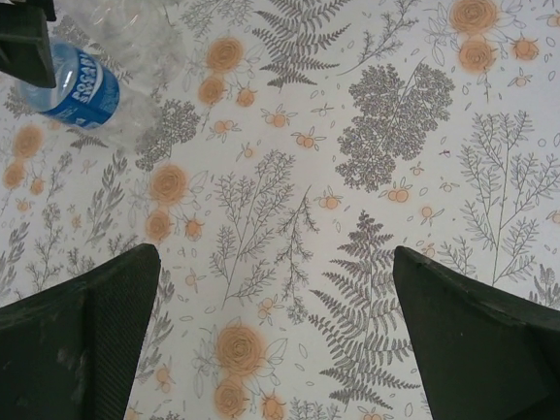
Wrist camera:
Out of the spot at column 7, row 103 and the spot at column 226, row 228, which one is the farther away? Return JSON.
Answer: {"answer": "spot at column 7, row 103"}
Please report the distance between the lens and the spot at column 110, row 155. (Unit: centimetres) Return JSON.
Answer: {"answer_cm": 40.1}
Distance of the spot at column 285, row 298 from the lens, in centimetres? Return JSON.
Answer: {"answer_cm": 33.5}
